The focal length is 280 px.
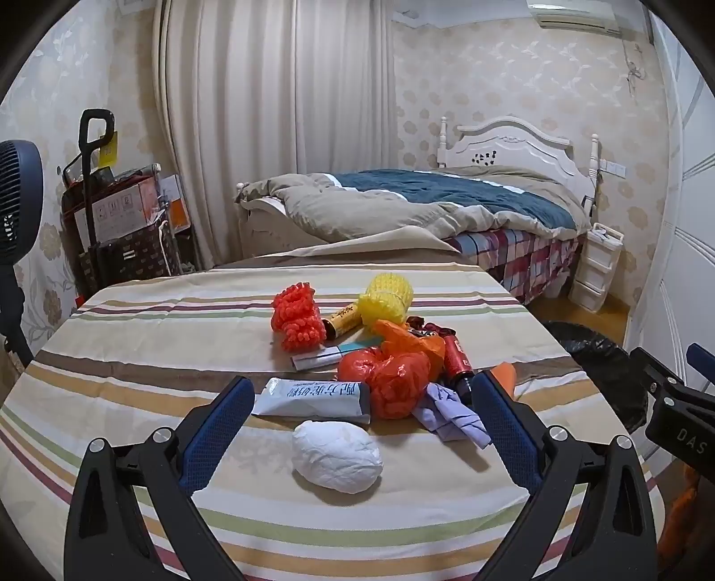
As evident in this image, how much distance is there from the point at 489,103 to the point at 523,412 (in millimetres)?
2744

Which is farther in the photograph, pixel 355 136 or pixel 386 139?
pixel 386 139

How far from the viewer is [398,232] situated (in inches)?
18.00

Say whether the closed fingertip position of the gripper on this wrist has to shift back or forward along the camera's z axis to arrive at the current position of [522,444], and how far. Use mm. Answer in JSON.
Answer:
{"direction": "back", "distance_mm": 67}

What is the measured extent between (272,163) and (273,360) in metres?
1.938

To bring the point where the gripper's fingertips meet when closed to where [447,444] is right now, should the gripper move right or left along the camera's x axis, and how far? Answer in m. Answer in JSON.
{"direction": "right", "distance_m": 0.065}

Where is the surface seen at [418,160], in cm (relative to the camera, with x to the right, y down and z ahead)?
(62.0, -146.1, 256.4)

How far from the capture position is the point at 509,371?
0.207 meters

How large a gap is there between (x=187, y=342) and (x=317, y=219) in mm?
488

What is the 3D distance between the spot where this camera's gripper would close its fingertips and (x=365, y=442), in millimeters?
56

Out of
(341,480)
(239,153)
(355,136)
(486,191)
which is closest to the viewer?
(341,480)

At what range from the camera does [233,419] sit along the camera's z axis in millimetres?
85

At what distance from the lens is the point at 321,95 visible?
5.612 ft

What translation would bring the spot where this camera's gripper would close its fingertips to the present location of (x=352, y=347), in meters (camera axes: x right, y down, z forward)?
(-0.006, 0.010, 0.127)

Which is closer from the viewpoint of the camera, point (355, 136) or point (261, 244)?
point (261, 244)

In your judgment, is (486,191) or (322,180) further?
(486,191)

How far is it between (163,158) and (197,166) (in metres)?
0.281

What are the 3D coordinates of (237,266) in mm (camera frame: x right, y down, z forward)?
(-212, -60, 444)

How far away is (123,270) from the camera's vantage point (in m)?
0.784

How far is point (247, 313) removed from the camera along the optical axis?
322 mm

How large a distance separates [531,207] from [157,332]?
1.337m

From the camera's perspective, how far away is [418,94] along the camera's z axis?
86.44 inches

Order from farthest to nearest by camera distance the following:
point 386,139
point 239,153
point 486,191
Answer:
point 386,139, point 239,153, point 486,191

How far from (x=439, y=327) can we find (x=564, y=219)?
130.8 cm

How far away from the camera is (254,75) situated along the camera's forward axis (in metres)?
1.359

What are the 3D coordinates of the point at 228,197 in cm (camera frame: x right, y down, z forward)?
(-92.5, -72.8, 169.5)

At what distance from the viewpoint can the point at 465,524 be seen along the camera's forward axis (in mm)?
116
